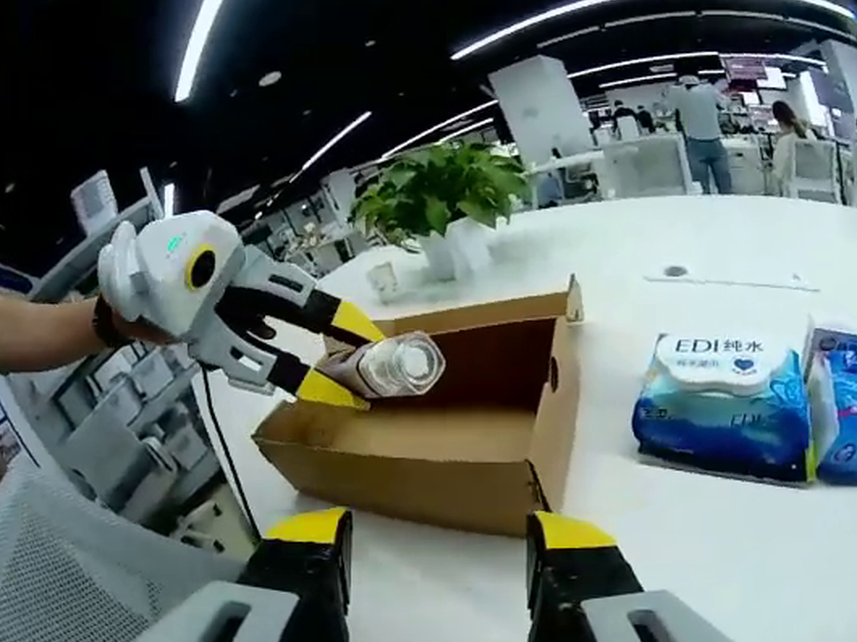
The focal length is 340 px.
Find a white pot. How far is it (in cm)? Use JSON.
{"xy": [458, 254], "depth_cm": 71.7}
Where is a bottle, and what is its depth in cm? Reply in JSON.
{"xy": [405, 364], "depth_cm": 17.4}
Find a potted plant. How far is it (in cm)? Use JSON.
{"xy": [429, 202], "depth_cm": 59.0}
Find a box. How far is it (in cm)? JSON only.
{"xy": [508, 364], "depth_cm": 32.1}
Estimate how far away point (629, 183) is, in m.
1.455
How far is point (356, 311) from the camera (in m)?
0.226
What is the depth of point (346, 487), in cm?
27.3
